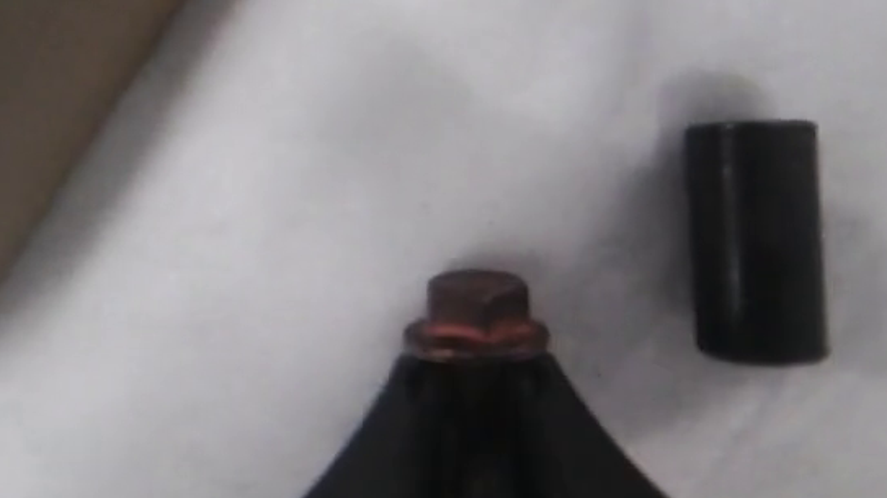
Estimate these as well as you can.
1. I'm curious how long the loose sleeve is. [millimetres]
36
2. How far back from the lens is the bolt (millimetres)?
108
